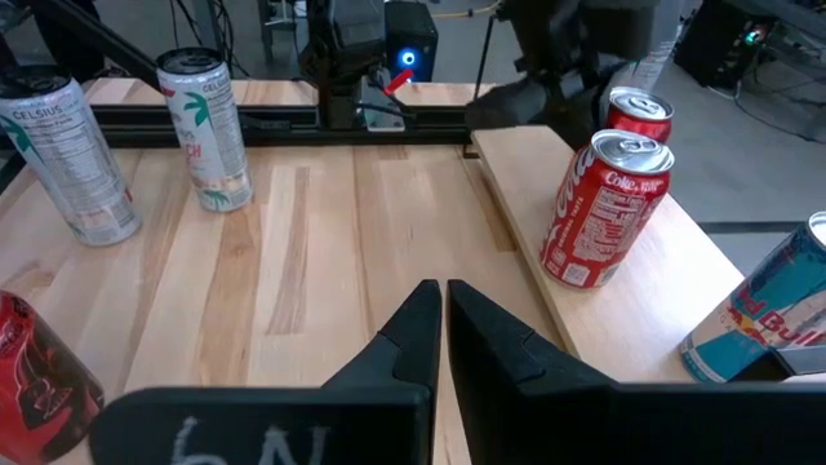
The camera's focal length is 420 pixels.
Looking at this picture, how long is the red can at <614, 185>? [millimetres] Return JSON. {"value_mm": 126}
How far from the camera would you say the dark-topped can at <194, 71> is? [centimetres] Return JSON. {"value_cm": 35.0}
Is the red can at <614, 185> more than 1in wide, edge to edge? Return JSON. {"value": true}
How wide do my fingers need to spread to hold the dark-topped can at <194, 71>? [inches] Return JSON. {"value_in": 2.2}
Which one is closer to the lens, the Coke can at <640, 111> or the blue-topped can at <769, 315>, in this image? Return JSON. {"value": "blue-topped can"}
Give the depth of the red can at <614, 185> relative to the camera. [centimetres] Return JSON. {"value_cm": 28.1}
